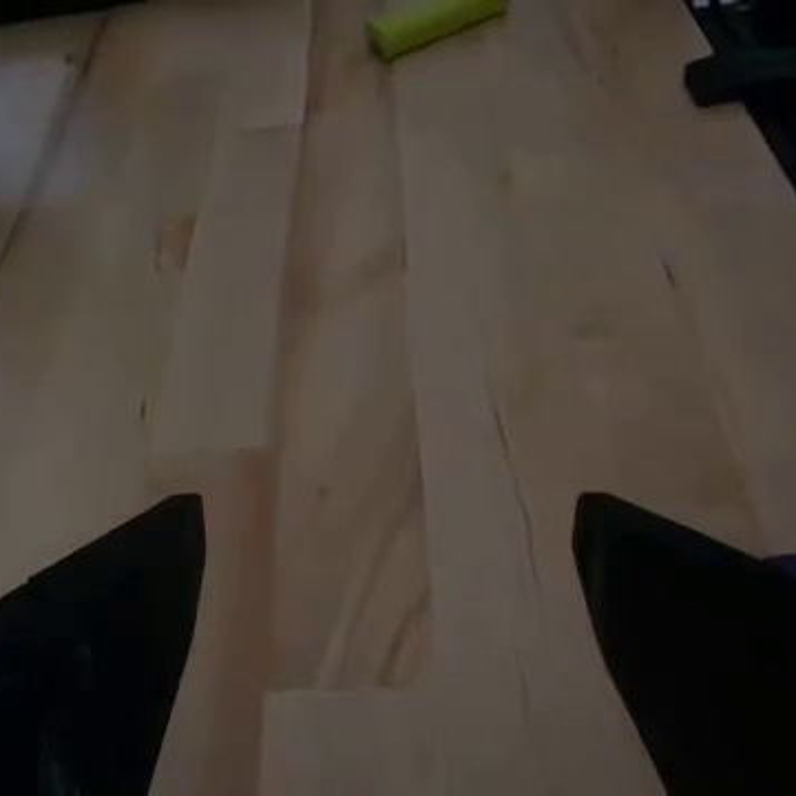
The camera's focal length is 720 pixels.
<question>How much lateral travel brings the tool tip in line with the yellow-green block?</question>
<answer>Right by 2.8 centimeters.</answer>
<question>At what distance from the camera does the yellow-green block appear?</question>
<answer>37.1 centimeters.</answer>
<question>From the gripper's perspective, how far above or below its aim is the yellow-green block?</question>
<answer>Up by 10.7 centimeters.</answer>
